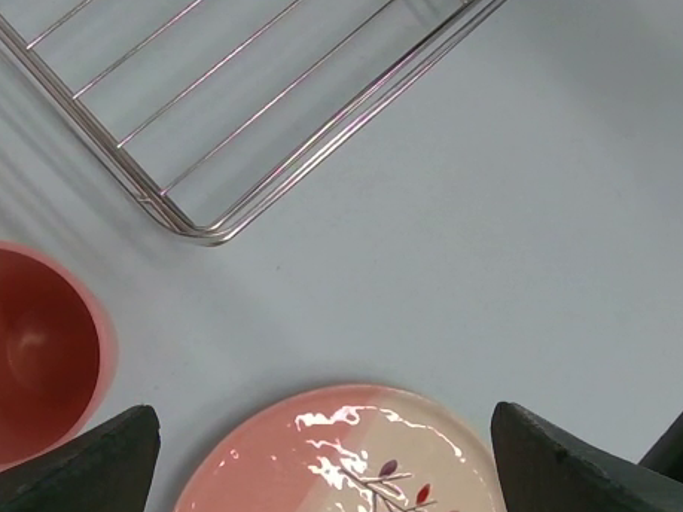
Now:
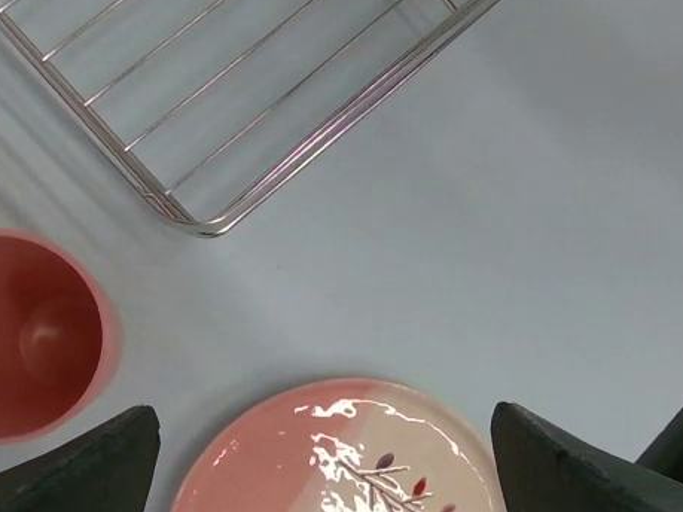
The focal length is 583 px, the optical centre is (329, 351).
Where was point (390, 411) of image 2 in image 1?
[394, 417]
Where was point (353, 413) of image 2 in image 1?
[356, 419]
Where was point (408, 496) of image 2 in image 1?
[411, 503]
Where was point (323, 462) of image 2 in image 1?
[326, 470]
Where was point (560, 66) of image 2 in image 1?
[568, 59]
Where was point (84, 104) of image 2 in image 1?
[72, 97]
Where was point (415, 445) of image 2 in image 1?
[419, 452]
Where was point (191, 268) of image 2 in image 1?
[187, 271]
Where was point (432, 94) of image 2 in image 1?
[437, 88]
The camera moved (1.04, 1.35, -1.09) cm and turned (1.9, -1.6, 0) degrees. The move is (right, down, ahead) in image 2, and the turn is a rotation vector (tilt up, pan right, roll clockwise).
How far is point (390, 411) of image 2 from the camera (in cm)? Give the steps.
Match in image 1: (394, 417)
Lens distortion: small
Without the rotation = (394, 417) rotated by (-1.9, 1.6, 0) degrees = (411, 437)
Disparity in y = 437 - 411 = 26 px
Pixels from centre = 437 - 351 = 86 px
Depth = (focal length * move down - pixels from centre * move ahead) / disparity = (583 * 1.35 - 86 * (-1.09)) / 26 = (787.05 - (-93.74)) / 26 = 880.79 / 26 = 33.9 cm
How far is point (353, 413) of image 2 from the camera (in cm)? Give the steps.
Match in image 1: (356, 419)
Lens distortion: small
Without the rotation = (356, 419) rotated by (-1.9, 1.6, 0) degrees = (372, 439)
Disparity in y = 439 - 413 = 26 px
Pixels from centre = 439 - 351 = 88 px
Depth = (focal length * move down - pixels from centre * move ahead) / disparity = (583 * 1.35 - 88 * (-1.09)) / 26 = (787.05 - (-95.92)) / 26 = 882.97 / 26 = 34.0 cm
